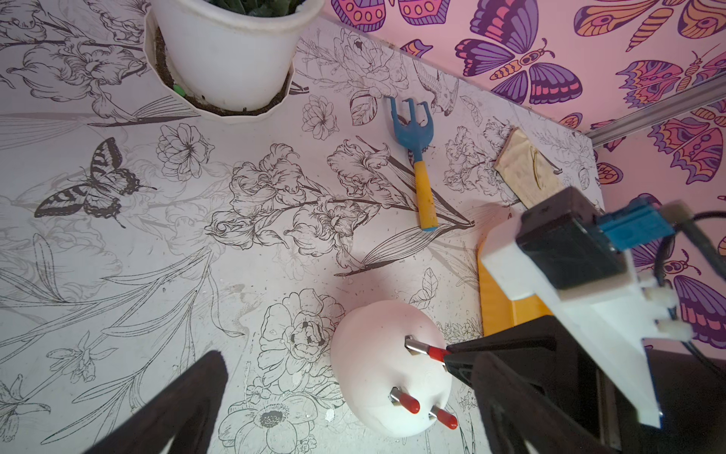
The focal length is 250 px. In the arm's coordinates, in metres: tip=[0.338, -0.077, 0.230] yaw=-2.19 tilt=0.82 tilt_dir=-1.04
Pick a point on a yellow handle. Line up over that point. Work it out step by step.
Yellow handle: at (427, 209)
Going straight down, the gripper lands at: (273, 320)
Gap right in the image ~ 0.210 m
Gap up in the image ~ 0.143 m
Image right, in the arm's axes = (cos(yaw), sin(yaw)) = (cos(-2.19), sin(-2.19)) = (-0.580, -0.814)
Image up, in the arm's axes = (-sin(yaw), cos(yaw)) = (0.814, -0.580)
Move = gap right * image right + gap up * image up = 0.210 * (-0.580, -0.814) + 0.143 * (0.814, -0.580) = (-0.005, -0.254) m
Goal = tip + move = (0.338, -0.077) + (-0.005, -0.254) = (0.333, -0.331) m
Length of the move = sqrt((-0.005)**2 + (-0.254)**2) = 0.254 m
Lined up before moving (within 0.02 m)? 0.254 >= 0.02, so no
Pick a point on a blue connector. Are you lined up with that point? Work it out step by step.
Blue connector: at (636, 224)
Going straight down, the gripper lands at: (273, 320)
Gap right in the image ~ 0.093 m
Gap up in the image ~ 0.048 m
Image right, in the arm's axes = (cos(yaw), sin(yaw)) = (cos(-2.19), sin(-2.19)) = (-0.580, -0.814)
Image up, in the arm's axes = (-sin(yaw), cos(yaw)) = (0.814, -0.580)
Move = gap right * image right + gap up * image up = 0.093 * (-0.580, -0.814) + 0.048 * (0.814, -0.580) = (-0.015, -0.104) m
Goal = tip + move = (0.338, -0.077) + (-0.015, -0.104) = (0.323, -0.181) m
Length of the move = sqrt((-0.015)**2 + (-0.104)**2) = 0.105 m
Lined up (within 0.02 m)? 0.105 >= 0.02, so no
